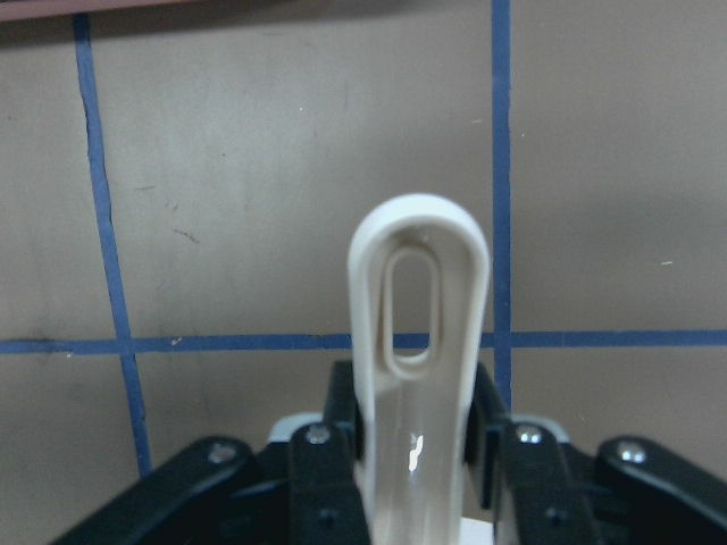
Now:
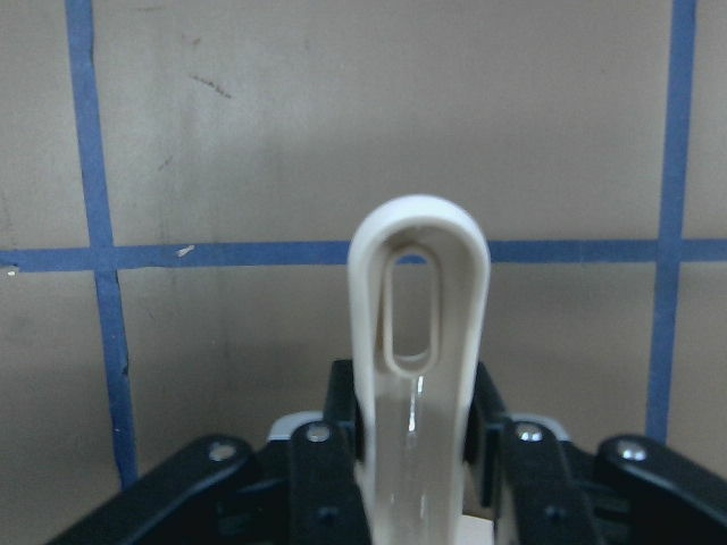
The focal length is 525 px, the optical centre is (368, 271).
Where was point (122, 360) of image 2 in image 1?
[140, 411]
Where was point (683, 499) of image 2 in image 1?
on the gripper
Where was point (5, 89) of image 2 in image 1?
[56, 238]
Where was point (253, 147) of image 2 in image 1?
[217, 274]
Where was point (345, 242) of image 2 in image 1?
[281, 335]
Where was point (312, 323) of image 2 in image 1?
[262, 388]
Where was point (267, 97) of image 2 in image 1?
[224, 241]
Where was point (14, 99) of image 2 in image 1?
[62, 245]
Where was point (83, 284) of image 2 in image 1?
[113, 363]
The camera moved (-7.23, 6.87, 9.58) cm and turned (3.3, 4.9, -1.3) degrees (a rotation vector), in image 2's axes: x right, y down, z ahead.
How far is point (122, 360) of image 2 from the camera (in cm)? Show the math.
Same point in image 1: (140, 411)
Lens distortion: small
Corrected for the turn = (140, 411) rotated by (-3.3, -4.9, 1.3) degrees = (76, 445)
Shift in y = 445 - 360 = 85 px
Pixels from centre = 445 - 271 = 174 px
Depth = (focal length * move down - pixels from centre * move ahead) / shift = (525 * 6.87 - 174 * 9.58) / 85 = (3606.75 - 1666.92) / 85 = 1939.83 / 85 = 22.8 cm
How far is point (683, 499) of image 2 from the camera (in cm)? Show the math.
Same point in image 1: it moves with the camera, so can't triangulate
Depth ≈ 9.3 cm
